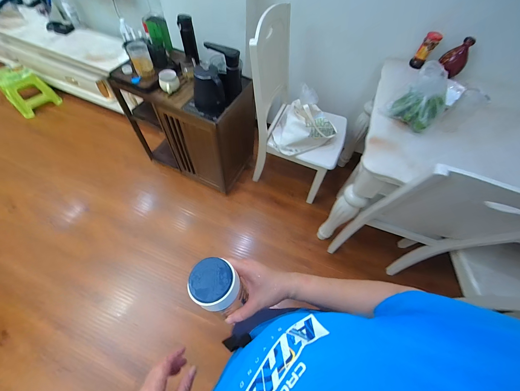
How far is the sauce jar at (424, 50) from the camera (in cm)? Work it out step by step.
Edge pixels: (438, 32), (411, 67)
Actual span ~ 19.1 cm
Span in the image = sqrt((438 - 411)**2 + (67 - 32)**2) = 44 px
Focal length ~ 220 px
Distance = focal length * actual span / span in the image = 220 * 19.1 / 44 = 95.5 cm
